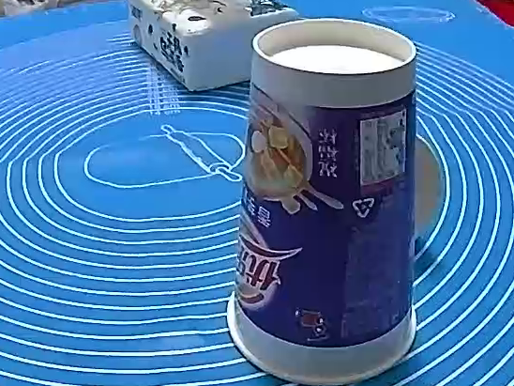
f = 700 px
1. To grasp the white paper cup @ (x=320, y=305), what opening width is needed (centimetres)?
6.1 cm
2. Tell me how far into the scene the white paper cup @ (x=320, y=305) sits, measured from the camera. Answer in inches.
9.9 in
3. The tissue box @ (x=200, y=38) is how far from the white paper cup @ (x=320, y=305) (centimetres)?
27.1 cm
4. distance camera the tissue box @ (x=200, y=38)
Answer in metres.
0.448 m
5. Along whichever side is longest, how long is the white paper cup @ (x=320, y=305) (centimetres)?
13.5 cm
